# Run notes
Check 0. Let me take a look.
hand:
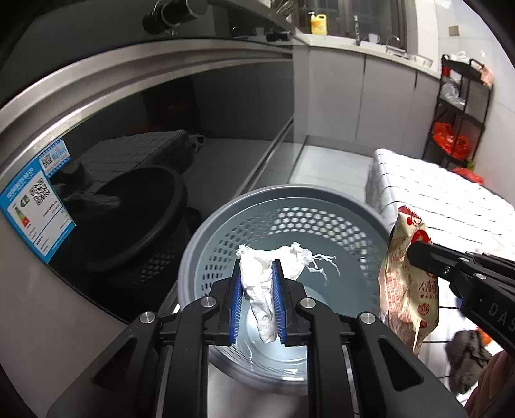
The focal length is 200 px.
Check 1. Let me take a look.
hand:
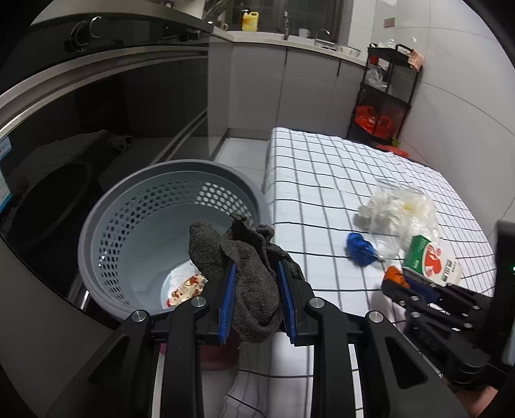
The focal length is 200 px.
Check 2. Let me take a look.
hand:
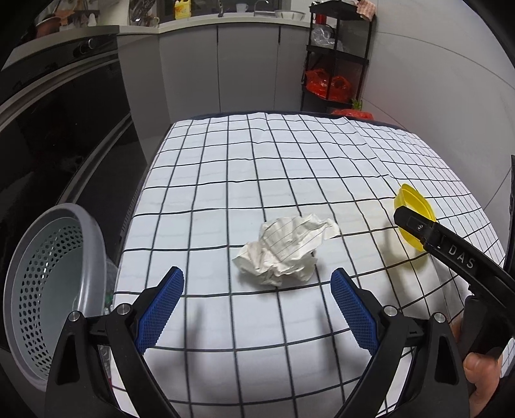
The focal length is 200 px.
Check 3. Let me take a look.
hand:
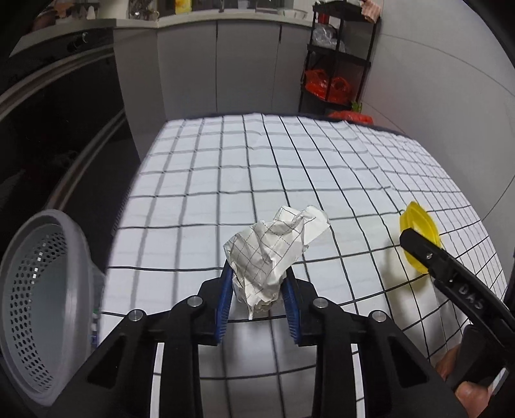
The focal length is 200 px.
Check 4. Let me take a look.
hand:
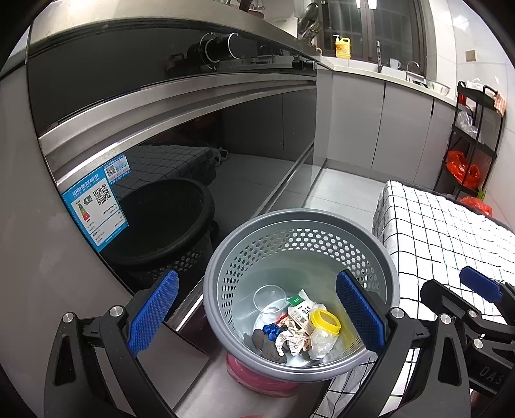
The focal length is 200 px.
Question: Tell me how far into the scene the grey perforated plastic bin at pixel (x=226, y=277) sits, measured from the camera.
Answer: About 287 mm.

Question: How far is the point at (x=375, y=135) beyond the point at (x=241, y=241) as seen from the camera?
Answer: The point at (x=375, y=135) is farther by 770 mm.

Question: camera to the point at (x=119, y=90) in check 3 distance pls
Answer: 507 mm or so.

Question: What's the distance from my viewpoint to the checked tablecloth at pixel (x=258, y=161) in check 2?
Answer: Around 272 mm.

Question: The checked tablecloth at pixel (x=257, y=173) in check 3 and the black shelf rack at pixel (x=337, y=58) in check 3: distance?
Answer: I get 814 mm.

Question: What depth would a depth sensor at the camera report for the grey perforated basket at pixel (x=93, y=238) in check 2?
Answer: Maybe 157 mm.

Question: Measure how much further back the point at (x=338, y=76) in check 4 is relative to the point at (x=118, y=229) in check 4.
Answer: The point at (x=338, y=76) in check 4 is farther by 802 mm.

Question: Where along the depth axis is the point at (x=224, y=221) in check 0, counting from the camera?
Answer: 267 mm, roughly.

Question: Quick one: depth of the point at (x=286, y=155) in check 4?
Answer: Roughly 562 mm from the viewpoint.

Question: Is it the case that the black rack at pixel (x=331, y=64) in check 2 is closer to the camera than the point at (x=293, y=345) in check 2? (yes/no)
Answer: no

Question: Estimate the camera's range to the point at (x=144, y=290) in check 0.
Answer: Around 217 mm.

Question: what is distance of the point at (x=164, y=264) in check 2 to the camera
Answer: Its depth is about 167 mm.

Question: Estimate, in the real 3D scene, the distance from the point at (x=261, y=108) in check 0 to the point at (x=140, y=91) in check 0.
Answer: Looks like 353 mm.

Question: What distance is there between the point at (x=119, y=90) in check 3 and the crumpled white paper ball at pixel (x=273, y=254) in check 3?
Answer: Best guess: 849 mm.

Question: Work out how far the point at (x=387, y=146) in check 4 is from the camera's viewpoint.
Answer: Maybe 1075 mm.

